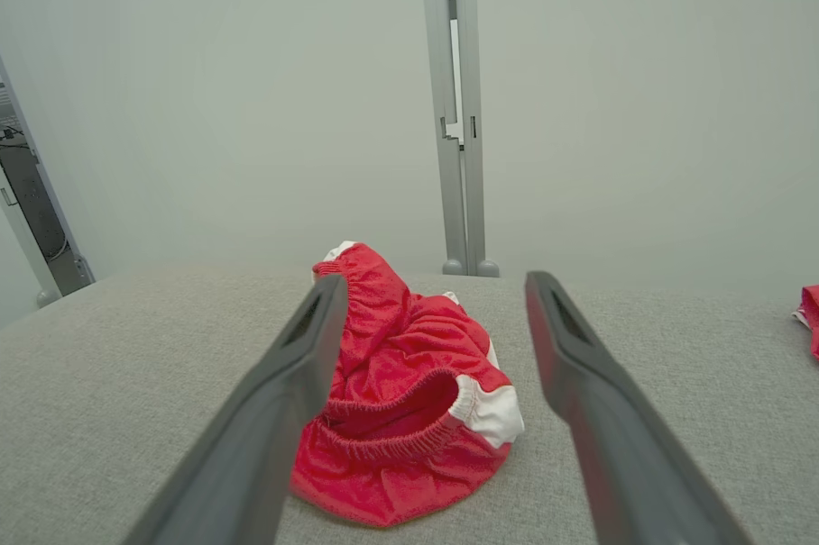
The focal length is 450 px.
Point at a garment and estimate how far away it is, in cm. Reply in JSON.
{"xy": [405, 443], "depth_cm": 23.3}
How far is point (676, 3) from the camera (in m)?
0.589
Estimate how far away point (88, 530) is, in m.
0.254
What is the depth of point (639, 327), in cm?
37.6
